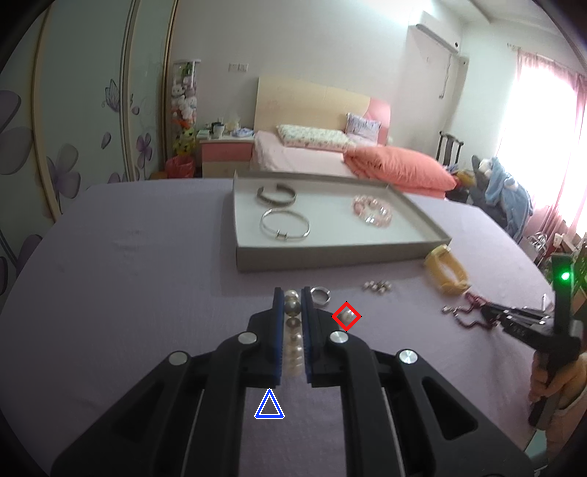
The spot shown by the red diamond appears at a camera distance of 20.3 centimetres.
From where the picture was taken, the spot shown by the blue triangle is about 13.4 centimetres away.
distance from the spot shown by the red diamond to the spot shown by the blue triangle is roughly 11.0 centimetres
